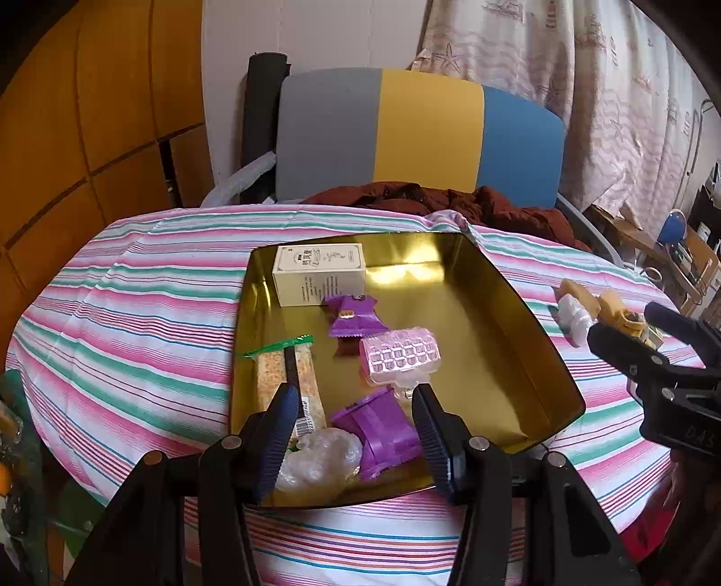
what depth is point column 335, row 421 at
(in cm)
~21 cm
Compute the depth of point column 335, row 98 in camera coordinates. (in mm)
~779 mm
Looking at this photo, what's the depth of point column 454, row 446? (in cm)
~8 cm
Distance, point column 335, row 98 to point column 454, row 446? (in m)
~1.09 m
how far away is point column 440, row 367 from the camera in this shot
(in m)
~0.26 m
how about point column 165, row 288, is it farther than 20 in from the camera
no
